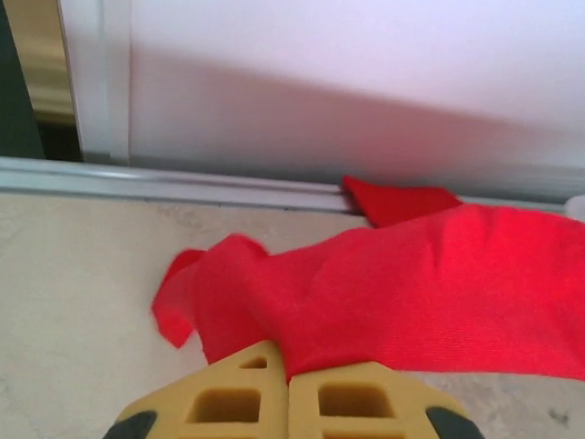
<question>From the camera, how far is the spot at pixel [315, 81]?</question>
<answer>50.5 centimetres.</answer>
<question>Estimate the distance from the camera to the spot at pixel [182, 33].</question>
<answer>43.1 centimetres.</answer>
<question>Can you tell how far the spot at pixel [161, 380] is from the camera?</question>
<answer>43.2 centimetres.</answer>
